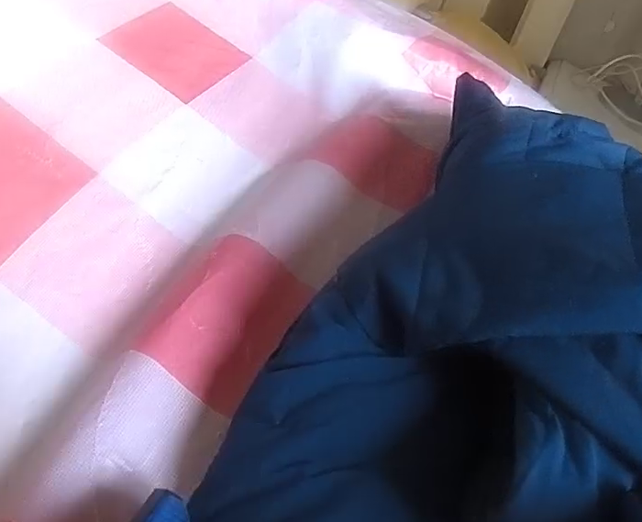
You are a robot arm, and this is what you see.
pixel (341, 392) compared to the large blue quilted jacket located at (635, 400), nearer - the large blue quilted jacket located at (635, 400)
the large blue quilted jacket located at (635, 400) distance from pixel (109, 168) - 177mm
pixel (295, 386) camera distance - 122mm
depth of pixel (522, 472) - 97mm
